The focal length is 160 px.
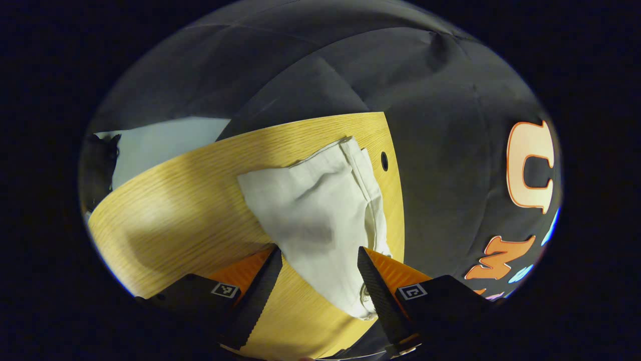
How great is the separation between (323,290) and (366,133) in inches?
13.53

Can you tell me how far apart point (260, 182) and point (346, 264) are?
187mm

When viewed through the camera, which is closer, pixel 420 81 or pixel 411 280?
pixel 411 280

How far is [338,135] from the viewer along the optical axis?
238 mm

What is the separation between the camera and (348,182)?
0.228 meters

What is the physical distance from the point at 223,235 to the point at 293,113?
0.449m

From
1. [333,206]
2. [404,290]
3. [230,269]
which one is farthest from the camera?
[333,206]

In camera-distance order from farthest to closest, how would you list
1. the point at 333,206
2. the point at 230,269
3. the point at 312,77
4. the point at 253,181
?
the point at 312,77, the point at 333,206, the point at 253,181, the point at 230,269

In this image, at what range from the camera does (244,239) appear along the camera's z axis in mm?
118

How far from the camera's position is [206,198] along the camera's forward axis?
9.8 centimetres

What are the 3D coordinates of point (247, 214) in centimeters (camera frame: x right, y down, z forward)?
(-6.2, 3.0, 12.4)

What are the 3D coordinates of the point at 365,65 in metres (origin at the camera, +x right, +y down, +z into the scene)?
(0.112, -0.329, 0.280)

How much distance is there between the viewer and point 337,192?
0.204m

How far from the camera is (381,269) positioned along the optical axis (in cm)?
9.6

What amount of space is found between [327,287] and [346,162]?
0.685 feet

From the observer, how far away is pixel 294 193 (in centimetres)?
15.7

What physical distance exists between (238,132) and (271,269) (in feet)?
1.726

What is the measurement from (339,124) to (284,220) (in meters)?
0.192

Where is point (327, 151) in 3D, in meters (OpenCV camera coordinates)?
(0.009, -0.047, 0.203)

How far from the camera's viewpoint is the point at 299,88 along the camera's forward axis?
0.366 metres

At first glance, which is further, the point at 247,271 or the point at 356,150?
the point at 356,150

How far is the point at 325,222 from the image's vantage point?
182 mm

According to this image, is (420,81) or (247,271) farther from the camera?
(420,81)
